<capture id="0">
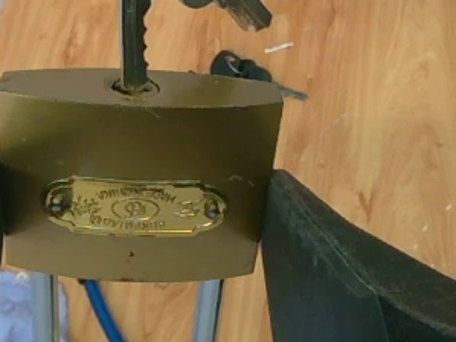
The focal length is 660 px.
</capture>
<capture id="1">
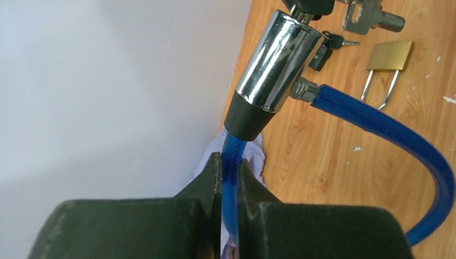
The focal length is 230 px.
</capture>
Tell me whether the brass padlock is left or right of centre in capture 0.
left
